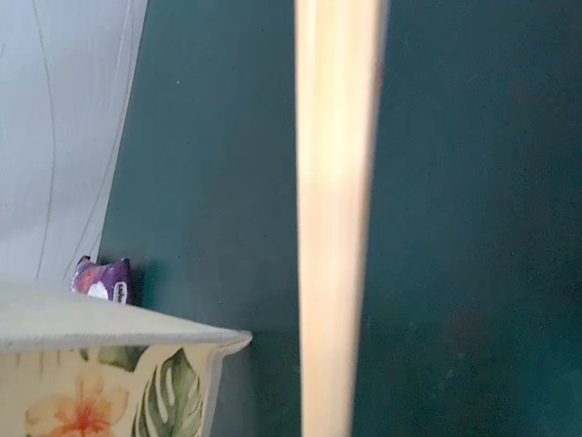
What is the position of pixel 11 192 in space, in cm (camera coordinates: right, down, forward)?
(-28.3, -2.4, 45.2)

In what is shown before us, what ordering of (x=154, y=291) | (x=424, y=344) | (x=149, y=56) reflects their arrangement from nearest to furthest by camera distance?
(x=424, y=344)
(x=154, y=291)
(x=149, y=56)

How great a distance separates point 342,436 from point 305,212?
0.120ft

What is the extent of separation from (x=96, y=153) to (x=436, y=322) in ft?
1.41

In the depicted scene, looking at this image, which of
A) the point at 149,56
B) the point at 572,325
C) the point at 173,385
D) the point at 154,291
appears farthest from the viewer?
the point at 149,56

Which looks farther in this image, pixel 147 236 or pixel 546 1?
pixel 147 236

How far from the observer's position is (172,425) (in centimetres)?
20.3

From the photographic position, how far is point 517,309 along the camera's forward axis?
13.5 centimetres

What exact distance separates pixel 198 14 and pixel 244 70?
9.4 centimetres

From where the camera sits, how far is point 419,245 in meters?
0.17

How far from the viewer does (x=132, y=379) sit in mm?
178

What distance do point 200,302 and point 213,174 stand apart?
81mm

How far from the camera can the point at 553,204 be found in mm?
130

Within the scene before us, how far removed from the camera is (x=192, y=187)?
31.8cm

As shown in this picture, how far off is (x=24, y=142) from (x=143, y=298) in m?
0.21

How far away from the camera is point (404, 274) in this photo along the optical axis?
168 mm

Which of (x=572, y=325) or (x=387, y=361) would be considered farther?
(x=387, y=361)

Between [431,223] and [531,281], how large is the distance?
4.0 centimetres

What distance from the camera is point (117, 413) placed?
0.17 m

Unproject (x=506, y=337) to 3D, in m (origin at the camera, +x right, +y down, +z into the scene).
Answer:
(0.069, 0.035, 0.136)

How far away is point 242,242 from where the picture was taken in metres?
0.26

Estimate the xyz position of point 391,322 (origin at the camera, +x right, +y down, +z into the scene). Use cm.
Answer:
(4.0, 3.8, 17.0)

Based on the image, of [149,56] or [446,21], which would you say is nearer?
[446,21]
